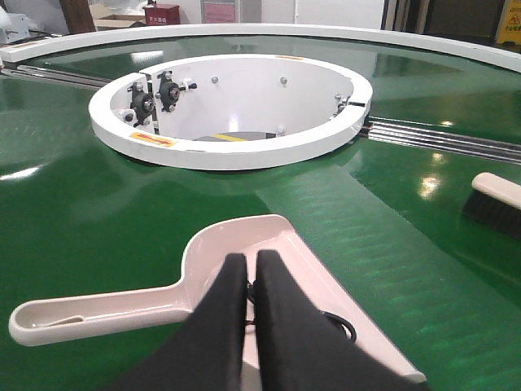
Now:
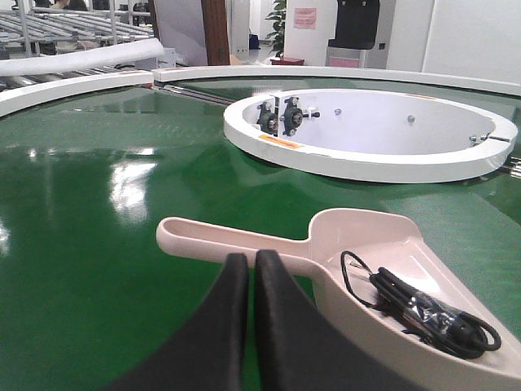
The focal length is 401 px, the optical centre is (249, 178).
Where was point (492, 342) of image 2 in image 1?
[351, 332]
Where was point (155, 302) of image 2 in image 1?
[33, 372]
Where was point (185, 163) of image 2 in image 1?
[51, 177]
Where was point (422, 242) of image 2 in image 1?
[293, 233]
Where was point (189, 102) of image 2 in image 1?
[49, 87]
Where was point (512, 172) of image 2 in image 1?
[369, 133]
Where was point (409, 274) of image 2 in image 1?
hidden
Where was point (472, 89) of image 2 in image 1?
[339, 38]
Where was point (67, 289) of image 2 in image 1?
out of view
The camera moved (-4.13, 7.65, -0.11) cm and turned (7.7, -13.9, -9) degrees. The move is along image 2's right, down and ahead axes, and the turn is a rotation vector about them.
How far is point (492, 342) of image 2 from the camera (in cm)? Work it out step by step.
In image 1: (351, 332)
Lens distortion: small
Without the rotation = (351, 332) rotated by (-7.7, 13.9, 9) degrees = (440, 442)
Shift in y = 442 - 342 = 100 px
Pixels from centre = 442 - 178 = 264 px
Depth = (focal length × move down - pixels from centre × move ahead) / shift = (401 × 7.65 - 264 × (-0.11)) / 100 = (3067.65 - (-29.04)) / 100 = 3096.69 / 100 = 31.0 cm
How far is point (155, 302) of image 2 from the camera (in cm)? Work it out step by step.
In image 1: (33, 372)
Lens distortion: small
Without the rotation = (33, 372) rotated by (-7.7, 13.9, 9) degrees = (106, 390)
Shift in y = 390 - 302 = 88 px
Pixels from centre = 390 - 178 = 212 px
Depth = (focal length × move down - pixels from centre × move ahead) / shift = (401 × 7.65 - 212 × (-0.11)) / 88 = (3067.65 - (-23.32)) / 88 = 3090.97 / 88 = 35.1 cm
